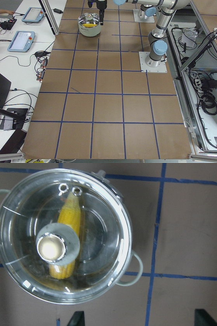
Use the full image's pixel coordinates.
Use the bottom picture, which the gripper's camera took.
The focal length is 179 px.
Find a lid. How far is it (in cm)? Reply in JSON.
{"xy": [96, 232], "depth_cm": 41.5}
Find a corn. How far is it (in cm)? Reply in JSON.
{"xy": [69, 213], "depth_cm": 36.3}
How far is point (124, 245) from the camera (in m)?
0.331
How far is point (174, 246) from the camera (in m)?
0.460
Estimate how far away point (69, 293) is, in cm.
35.0
